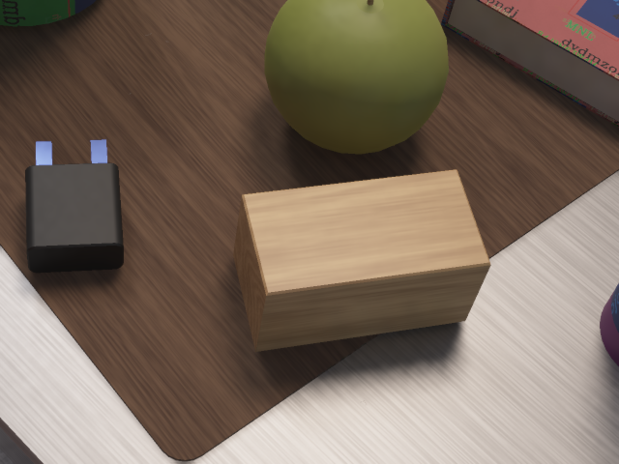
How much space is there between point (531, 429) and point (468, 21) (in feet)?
0.658

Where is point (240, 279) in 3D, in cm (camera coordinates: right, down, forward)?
(-2.7, 1.9, 50.3)

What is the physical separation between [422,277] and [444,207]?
32mm

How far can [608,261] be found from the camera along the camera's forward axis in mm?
537

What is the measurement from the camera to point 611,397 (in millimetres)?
501

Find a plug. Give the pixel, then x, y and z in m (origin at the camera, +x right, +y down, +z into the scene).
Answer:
(73,213), at (-0.091, -0.007, 0.493)

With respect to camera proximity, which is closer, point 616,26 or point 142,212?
point 142,212

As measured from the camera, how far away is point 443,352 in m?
0.503

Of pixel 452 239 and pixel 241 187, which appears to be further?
pixel 241 187

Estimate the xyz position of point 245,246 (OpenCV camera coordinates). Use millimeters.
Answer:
(-24, 5, 483)

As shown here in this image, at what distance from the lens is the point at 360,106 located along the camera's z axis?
0.500 m

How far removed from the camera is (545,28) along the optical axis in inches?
22.40

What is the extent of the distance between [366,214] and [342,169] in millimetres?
69

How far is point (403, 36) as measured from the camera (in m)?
0.500

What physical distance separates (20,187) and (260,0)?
0.150 m

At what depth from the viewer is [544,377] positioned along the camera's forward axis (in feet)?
1.647

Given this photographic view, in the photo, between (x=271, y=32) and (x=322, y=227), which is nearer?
(x=322, y=227)

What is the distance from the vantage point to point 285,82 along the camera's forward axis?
20.06 inches
